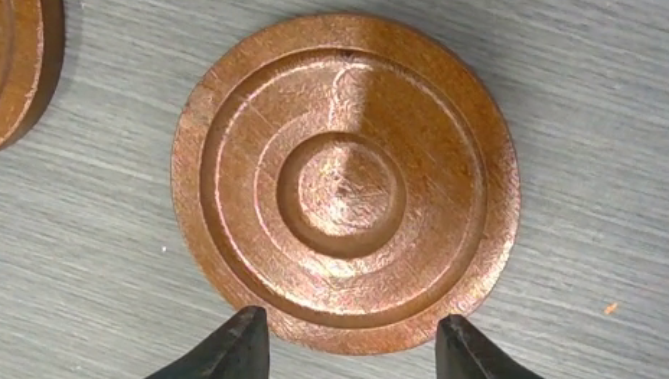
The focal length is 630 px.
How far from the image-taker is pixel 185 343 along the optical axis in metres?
0.235

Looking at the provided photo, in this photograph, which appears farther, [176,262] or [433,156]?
[176,262]

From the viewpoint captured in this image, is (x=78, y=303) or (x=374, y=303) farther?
(x=78, y=303)

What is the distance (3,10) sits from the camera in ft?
0.650

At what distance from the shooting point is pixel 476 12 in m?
0.178

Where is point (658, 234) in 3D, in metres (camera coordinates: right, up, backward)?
(0.099, -0.014, -0.185)

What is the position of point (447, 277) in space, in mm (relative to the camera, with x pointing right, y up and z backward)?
(36, -28, -193)

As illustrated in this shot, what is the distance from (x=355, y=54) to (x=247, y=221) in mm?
63

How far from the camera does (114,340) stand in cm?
24.1

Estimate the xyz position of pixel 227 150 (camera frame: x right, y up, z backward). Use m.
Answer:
(-0.033, 0.012, -0.197)

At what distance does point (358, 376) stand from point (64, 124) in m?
0.134

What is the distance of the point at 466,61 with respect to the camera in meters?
0.182

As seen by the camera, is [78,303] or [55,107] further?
[78,303]

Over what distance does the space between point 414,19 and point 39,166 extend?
0.454ft

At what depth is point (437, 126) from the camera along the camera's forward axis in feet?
0.597

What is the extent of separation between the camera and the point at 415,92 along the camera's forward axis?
0.181 meters

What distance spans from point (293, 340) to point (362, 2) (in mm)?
111

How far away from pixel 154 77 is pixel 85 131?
0.109 ft

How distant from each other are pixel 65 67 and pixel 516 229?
152 millimetres

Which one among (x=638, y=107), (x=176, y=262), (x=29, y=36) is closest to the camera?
(x=638, y=107)

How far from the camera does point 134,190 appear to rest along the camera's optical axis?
219 millimetres

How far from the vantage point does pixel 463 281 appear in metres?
0.192

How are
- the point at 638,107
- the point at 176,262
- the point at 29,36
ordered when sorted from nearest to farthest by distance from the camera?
the point at 638,107 → the point at 29,36 → the point at 176,262
